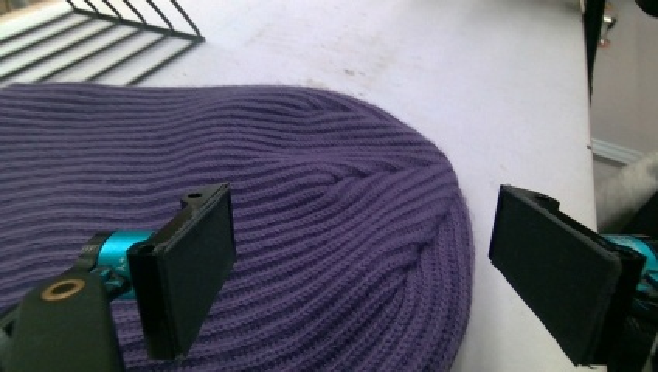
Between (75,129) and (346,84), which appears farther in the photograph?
(346,84)

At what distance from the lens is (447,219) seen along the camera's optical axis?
151 millimetres

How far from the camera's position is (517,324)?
13.1 centimetres

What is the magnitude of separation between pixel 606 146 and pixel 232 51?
129.0cm

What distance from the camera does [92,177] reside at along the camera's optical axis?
15.2cm

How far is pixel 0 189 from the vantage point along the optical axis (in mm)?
149

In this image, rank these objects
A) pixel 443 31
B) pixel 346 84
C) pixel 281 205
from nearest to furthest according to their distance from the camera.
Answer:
pixel 281 205, pixel 346 84, pixel 443 31

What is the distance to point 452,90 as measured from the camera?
239 millimetres

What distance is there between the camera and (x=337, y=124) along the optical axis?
188 mm

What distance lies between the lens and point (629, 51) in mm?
1540

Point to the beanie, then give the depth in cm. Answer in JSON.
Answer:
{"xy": [272, 203], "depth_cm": 14.9}

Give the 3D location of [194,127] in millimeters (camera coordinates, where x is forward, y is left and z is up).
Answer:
(176, 70, 30)

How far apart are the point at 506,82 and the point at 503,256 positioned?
195mm

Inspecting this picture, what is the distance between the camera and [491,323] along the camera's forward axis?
0.131 meters

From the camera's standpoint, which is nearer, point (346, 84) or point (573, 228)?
point (573, 228)

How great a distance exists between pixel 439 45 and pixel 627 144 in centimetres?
121.3

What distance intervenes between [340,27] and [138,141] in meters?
0.213

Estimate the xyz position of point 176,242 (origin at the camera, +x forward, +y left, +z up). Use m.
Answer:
(0.068, 0.031, -0.012)
